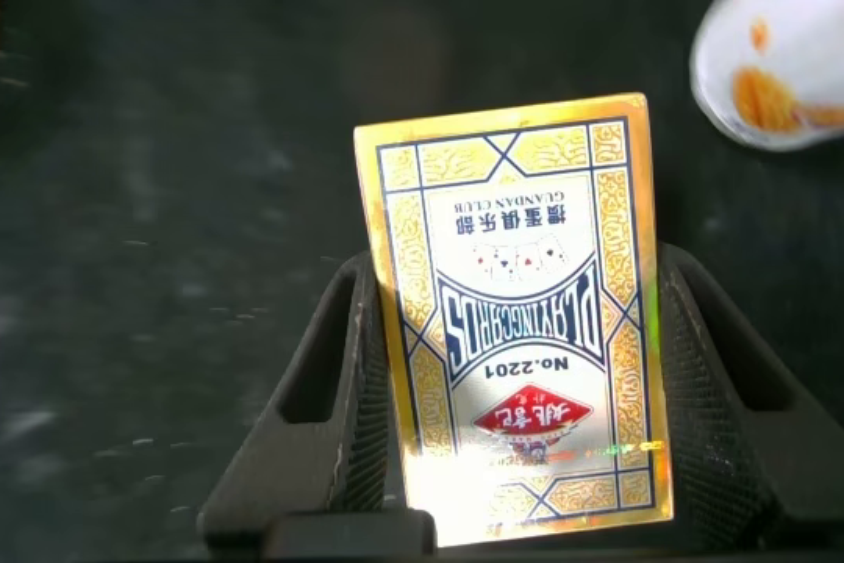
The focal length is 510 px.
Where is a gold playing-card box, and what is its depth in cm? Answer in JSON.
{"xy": [508, 190], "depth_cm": 10.9}
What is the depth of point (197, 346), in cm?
16.5
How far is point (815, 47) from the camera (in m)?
0.107
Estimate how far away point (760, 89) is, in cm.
12.7
